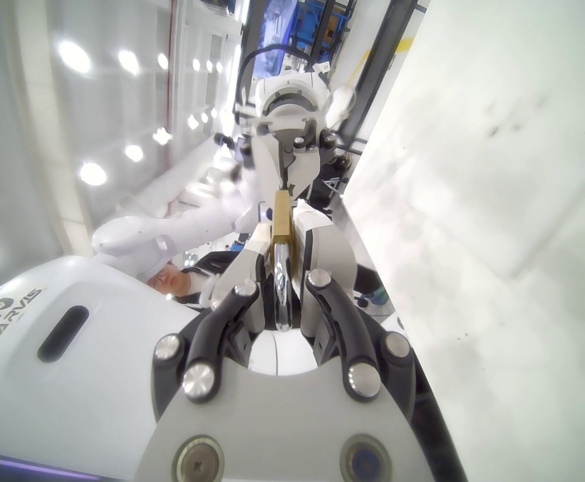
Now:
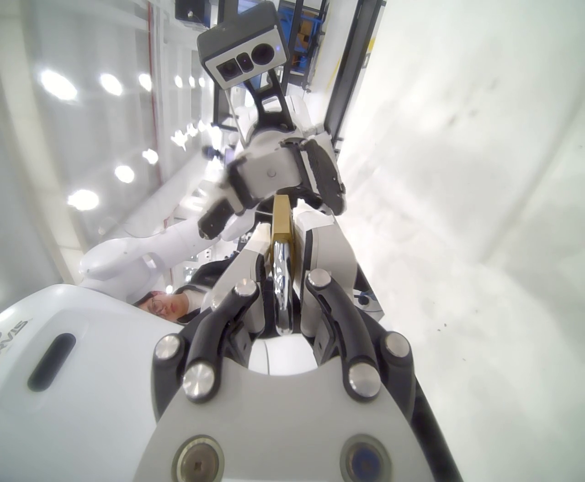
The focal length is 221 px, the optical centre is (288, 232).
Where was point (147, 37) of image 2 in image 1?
[169, 17]
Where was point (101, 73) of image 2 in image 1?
[119, 49]
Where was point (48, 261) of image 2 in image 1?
[51, 233]
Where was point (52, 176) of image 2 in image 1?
[62, 148]
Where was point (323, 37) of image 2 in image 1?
[347, 34]
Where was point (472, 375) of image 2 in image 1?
[490, 386]
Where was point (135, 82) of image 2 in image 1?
[153, 61]
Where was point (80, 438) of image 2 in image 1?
[86, 415]
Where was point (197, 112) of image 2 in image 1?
[211, 98]
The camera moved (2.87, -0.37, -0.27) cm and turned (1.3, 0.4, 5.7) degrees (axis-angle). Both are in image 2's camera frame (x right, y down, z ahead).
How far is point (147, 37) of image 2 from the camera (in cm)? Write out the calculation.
In image 1: (169, 17)
Lens distortion: too large to triangulate
Estimated depth ≈ 388.9 cm
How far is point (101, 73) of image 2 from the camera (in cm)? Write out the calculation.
In image 1: (119, 49)
Lens distortion: too large to triangulate
Estimated depth ≈ 334.8 cm
